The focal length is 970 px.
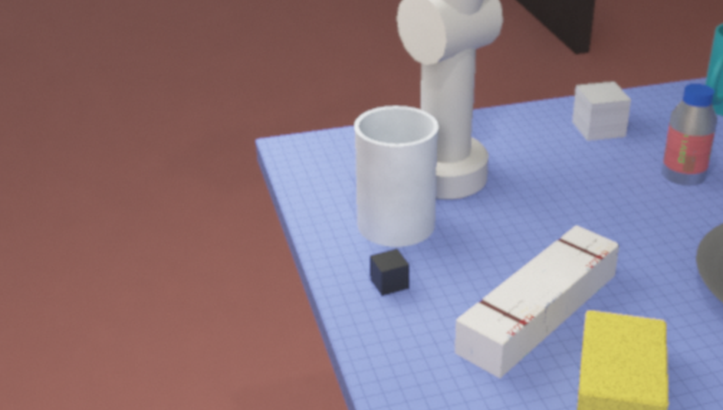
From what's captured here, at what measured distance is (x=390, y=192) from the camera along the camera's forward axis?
0.898 metres

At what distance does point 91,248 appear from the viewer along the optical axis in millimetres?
2374

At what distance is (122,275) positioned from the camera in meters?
2.279

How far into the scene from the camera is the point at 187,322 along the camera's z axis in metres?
2.129

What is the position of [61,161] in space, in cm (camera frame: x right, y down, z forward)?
(-81.7, -11.8, 272.3)

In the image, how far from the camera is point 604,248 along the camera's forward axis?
0.858 meters

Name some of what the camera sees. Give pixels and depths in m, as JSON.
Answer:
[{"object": "box", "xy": [535, 301], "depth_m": 0.797}, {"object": "bottle", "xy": [690, 137], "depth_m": 0.983}, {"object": "mug", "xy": [395, 176], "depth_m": 0.888}]

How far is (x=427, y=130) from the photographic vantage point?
926 mm

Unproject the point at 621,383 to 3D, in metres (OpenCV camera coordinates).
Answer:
(0.196, 0.135, 0.718)

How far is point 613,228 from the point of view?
0.949m

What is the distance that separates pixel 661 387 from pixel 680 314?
140 mm

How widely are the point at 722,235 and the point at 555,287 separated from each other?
20.4 centimetres

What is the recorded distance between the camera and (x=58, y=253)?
2357 millimetres
